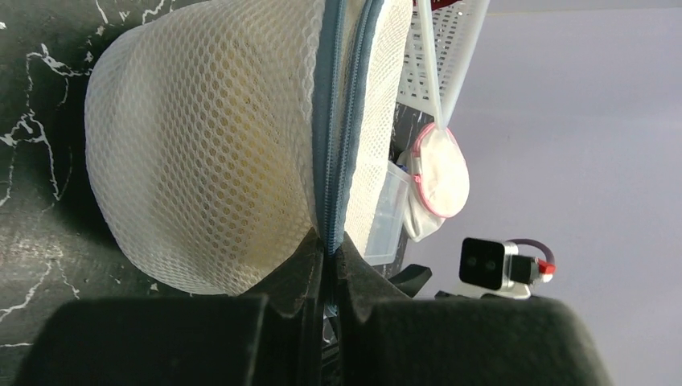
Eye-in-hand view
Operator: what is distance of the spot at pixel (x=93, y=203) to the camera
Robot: About 7.0 in from the camera.
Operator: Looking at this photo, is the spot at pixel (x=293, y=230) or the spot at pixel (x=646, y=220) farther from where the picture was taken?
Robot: the spot at pixel (x=646, y=220)
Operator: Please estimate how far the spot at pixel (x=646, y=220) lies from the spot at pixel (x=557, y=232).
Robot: Roughly 5.4 in.
